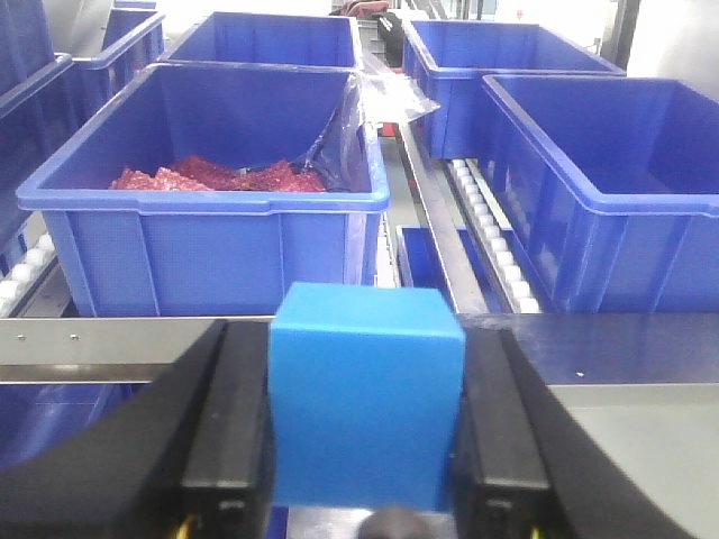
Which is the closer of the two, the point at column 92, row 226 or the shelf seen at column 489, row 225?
The point at column 92, row 226 is the nearer one.
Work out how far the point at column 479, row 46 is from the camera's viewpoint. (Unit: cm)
133.0 centimetres or so.
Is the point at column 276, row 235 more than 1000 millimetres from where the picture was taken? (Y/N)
N
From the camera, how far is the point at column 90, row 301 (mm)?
About 590 millimetres.
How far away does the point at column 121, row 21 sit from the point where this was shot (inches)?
Looks like 49.3 inches.
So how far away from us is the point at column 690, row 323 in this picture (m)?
It's about 0.591 metres away.
